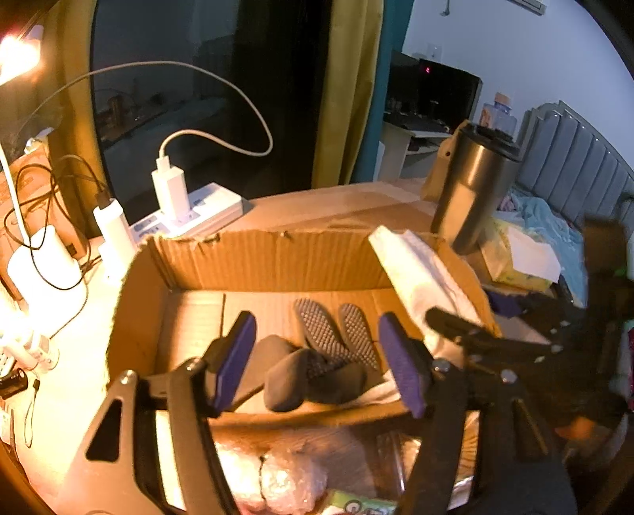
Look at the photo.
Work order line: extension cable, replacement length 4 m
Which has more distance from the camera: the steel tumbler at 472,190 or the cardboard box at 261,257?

the steel tumbler

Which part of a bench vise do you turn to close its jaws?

The handle on its screw

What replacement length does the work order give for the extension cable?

4 m

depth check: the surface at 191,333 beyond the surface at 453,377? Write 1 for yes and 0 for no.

1

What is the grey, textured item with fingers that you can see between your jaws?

A work glove

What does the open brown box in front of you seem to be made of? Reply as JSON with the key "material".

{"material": "cardboard"}

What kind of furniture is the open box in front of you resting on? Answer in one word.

Table

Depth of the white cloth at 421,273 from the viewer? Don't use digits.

seventeen centimetres

